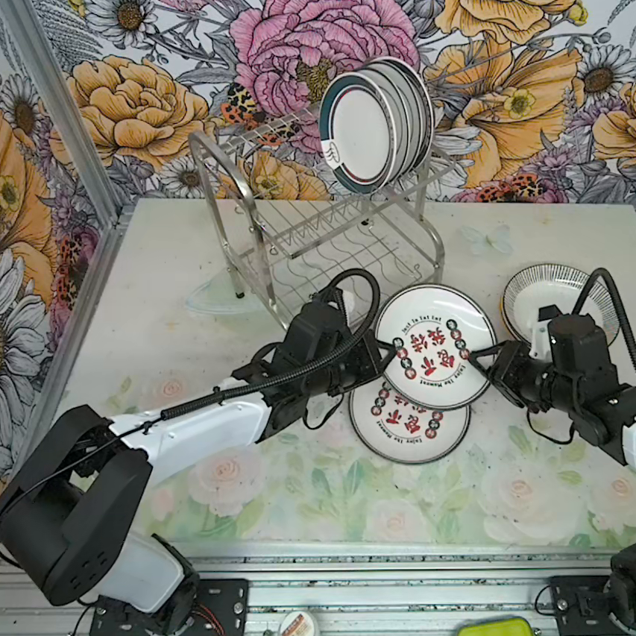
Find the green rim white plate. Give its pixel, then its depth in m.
(365, 135), 0.809 m
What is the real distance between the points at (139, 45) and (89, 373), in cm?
58.2
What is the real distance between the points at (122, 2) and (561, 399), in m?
0.903
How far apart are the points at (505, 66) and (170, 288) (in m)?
0.758
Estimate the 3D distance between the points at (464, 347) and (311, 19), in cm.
59.8
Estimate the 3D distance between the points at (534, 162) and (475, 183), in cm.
12.9
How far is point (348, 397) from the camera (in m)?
0.927
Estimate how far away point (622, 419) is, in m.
0.607
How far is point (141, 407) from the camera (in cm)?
94.5
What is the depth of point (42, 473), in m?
0.461
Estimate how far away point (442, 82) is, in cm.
104.7
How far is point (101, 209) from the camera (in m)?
1.237
